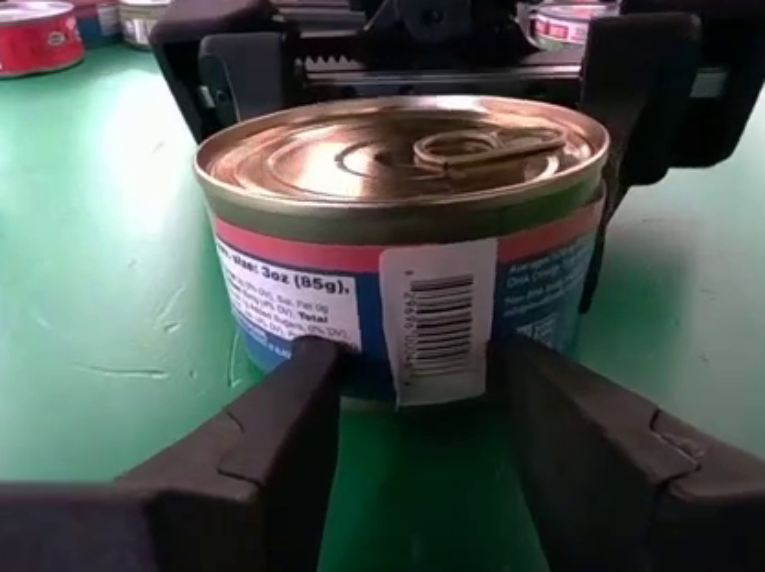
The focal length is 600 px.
Toward the gold-topped can @ (406, 206), the red-labelled can @ (2, 39) must move in the image in this vertical direction: down.
Pushing the gold-topped can @ (406, 206) to the red-labelled can @ (2, 39) moves it, in depth from the camera, farther
The way the red-labelled can @ (2, 39) must go, vertically in the frame, to land at the gold lid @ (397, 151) is down.
To line up with the red-labelled can @ (2, 39), the gripper should sidestep left.
In the photo, the red-labelled can @ (2, 39) appears, relative to the gold lid, more to the left.
